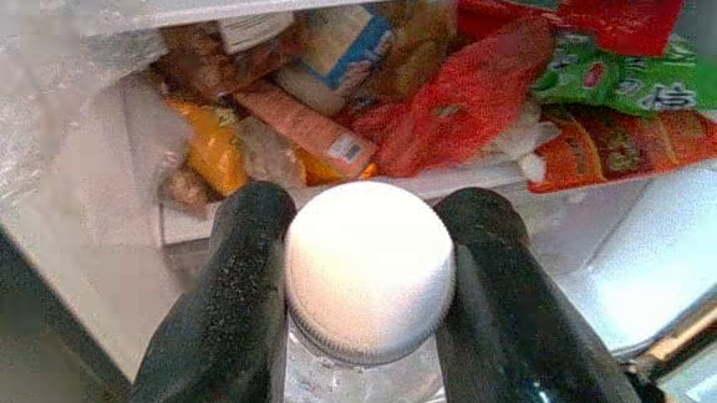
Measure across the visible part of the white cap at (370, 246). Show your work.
Actual span ~ 3.0 cm
Endpoints: (370, 182), (370, 365)
Span in the image = 365 - 182 = 183 px
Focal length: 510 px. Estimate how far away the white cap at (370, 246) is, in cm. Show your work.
Depth = focal length * actual span / span in the image = 510 * 3.0 / 183 = 8.4 cm
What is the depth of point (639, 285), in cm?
69.6
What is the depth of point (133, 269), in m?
0.394
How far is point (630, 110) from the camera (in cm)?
49.8
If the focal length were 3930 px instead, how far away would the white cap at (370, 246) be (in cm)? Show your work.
Depth = focal length * actual span / span in the image = 3930 * 3.0 / 183 = 64.4 cm
